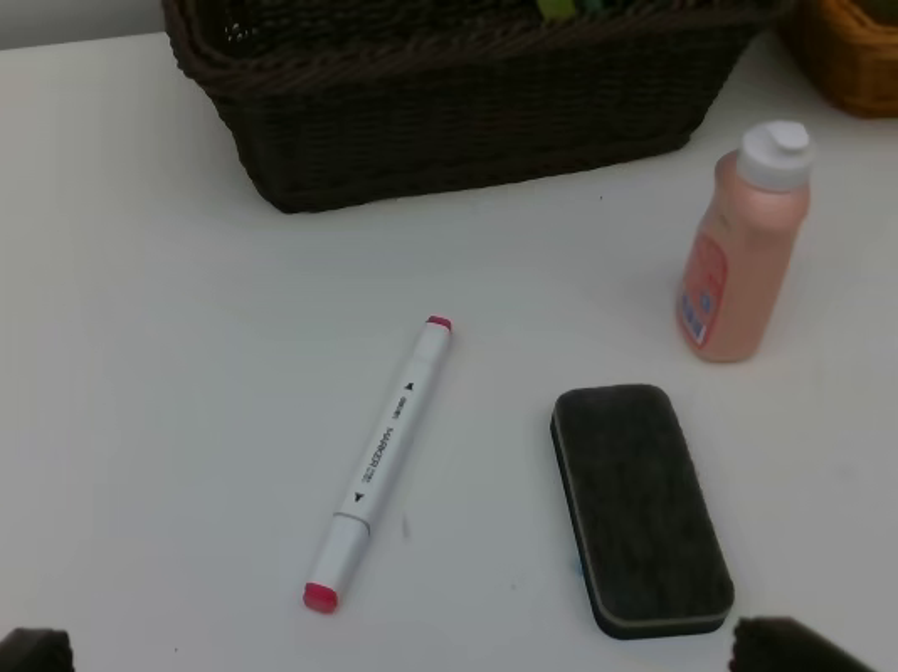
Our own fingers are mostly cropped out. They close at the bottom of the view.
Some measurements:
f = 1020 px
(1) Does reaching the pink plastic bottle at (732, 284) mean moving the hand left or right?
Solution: I'm going with right.
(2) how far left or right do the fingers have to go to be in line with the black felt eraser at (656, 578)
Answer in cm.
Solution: 10.5 cm to the right, approximately.
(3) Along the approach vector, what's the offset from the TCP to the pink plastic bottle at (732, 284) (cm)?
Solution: 30.8 cm in the pointing direction.
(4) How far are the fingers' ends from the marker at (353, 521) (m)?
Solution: Close to 0.279 m.
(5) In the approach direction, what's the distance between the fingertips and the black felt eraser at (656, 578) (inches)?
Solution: 8.8 in or so.
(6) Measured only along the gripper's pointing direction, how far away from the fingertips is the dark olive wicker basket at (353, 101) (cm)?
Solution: 37.6 cm along the approach axis.
